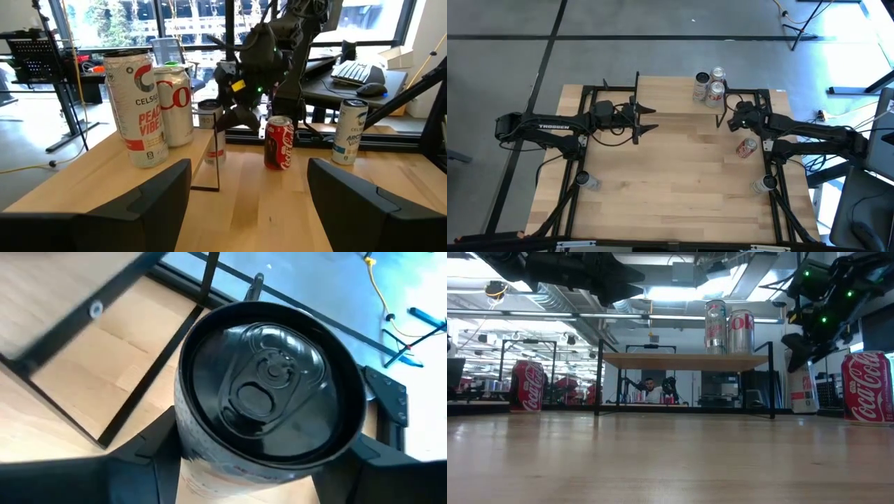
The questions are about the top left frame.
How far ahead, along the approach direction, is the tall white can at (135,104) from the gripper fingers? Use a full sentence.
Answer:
The forward offset of the tall white can at (135,104) from the gripper's fingertips along the gripper's axis is 17.6 centimeters.
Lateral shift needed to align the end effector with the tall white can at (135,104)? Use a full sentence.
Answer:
Measured sideways from the fingers, the position of the tall white can at (135,104) is 12.3 centimeters left.
